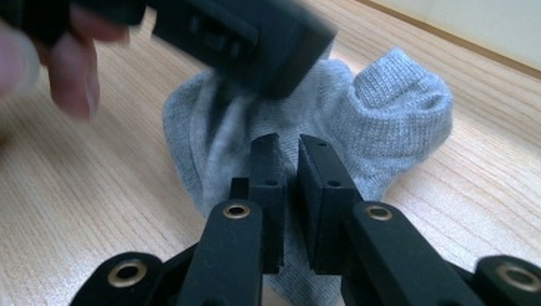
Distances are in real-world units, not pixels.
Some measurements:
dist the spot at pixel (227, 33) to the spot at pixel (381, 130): 2in
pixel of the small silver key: Not in frame
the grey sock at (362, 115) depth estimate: 4in
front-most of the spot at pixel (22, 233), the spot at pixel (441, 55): The spot at pixel (22, 233)
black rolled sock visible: N
